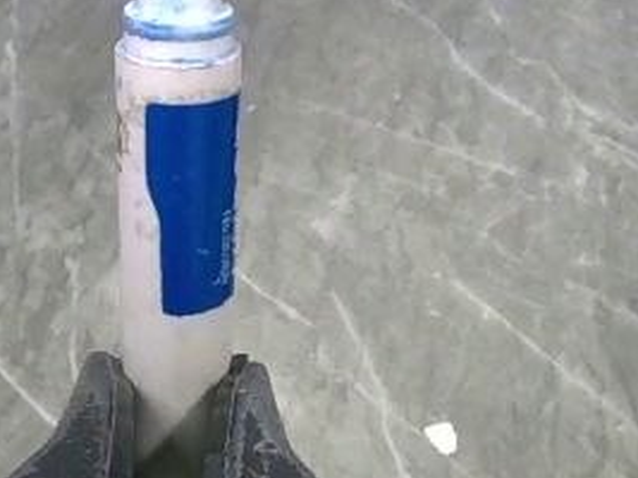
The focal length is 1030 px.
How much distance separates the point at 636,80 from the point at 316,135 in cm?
14.1

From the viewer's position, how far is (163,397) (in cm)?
12.4

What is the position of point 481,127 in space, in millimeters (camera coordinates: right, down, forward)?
(58, -40, 383)

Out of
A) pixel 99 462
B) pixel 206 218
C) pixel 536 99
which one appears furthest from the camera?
pixel 536 99

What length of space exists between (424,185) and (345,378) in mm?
89

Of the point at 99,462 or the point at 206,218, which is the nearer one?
the point at 99,462

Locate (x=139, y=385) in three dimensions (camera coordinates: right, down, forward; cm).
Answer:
(-2.3, 1.9, 12.9)

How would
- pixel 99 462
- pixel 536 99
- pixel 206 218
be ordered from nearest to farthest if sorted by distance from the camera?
pixel 99 462
pixel 206 218
pixel 536 99

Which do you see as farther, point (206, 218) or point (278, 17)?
point (278, 17)

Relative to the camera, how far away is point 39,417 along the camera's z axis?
0.268 meters

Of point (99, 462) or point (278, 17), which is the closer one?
point (99, 462)

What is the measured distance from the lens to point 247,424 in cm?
11.1

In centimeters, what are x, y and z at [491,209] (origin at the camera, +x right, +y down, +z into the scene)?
(5.7, -1.0, 35.5)

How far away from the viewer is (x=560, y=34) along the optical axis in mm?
434

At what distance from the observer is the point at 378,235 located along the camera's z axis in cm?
33.7

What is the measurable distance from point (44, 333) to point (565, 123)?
21.2 centimetres

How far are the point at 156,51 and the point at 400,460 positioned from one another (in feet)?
0.626

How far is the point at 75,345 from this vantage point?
0.286 meters

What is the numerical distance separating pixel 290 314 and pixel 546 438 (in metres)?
0.081

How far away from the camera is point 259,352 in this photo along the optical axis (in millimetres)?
296

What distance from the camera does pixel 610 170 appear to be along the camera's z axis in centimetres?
37.9

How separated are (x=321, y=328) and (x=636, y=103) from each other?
0.585 feet

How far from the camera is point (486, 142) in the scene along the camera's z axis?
0.378 meters
